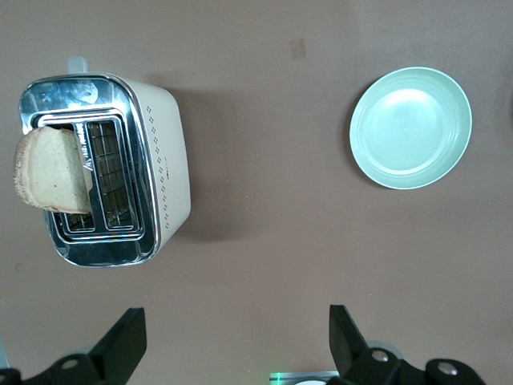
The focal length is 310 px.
the slice alignment move from the gripper axis (centimeters)	23.6 to the left, 7.0 up
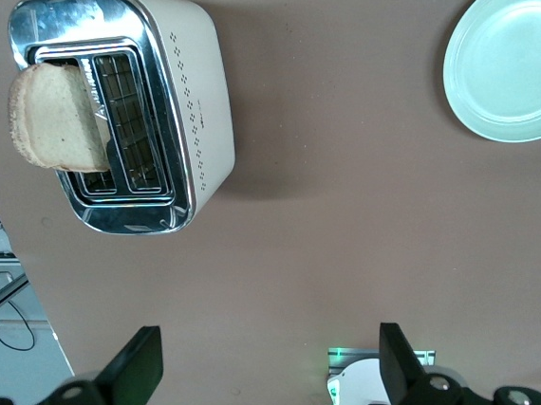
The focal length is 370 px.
the toaster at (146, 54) alignment move from the gripper axis (centimeters)	12.7 to the left, 17.4 up
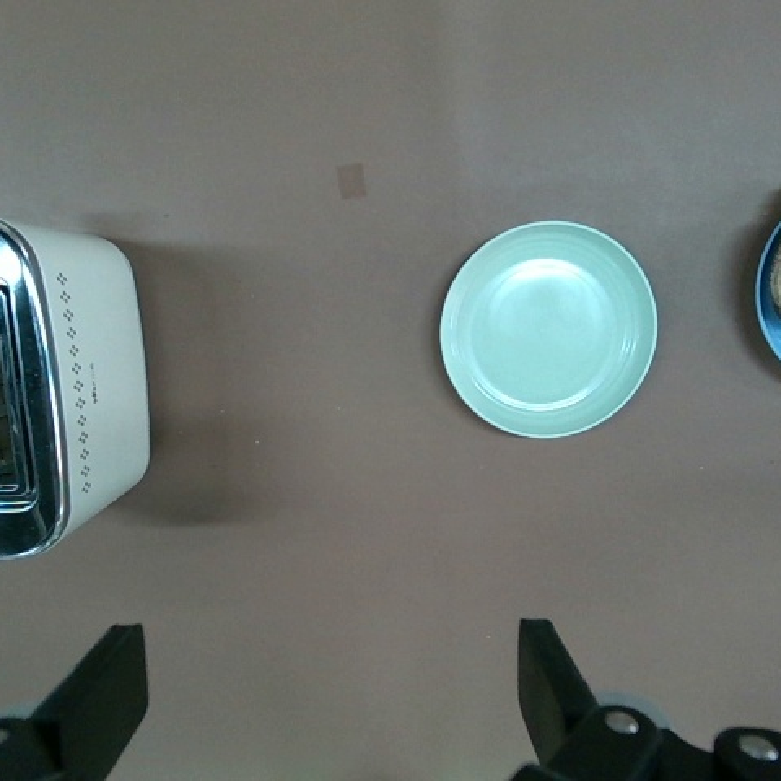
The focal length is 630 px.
the toaster alignment move from the gripper axis (centimeters)	27.2 to the left, 5.3 up
